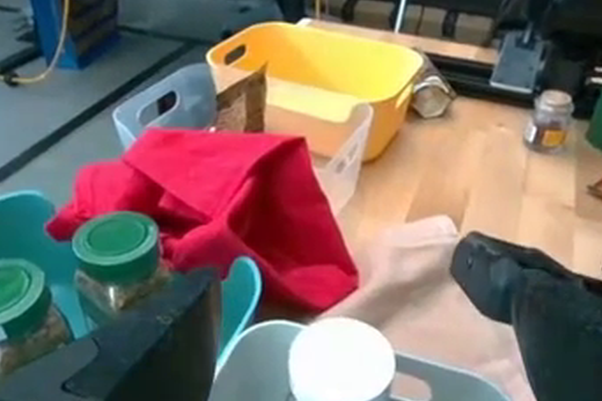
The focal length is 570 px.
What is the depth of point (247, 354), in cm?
29.8
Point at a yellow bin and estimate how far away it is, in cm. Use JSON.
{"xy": [338, 64], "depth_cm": 67.3}
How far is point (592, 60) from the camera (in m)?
0.667
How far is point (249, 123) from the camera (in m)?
0.485
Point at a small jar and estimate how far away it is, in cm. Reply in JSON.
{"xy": [9, 328], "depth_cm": 26.6}
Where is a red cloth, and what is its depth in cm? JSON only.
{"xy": [224, 187], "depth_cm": 38.9}
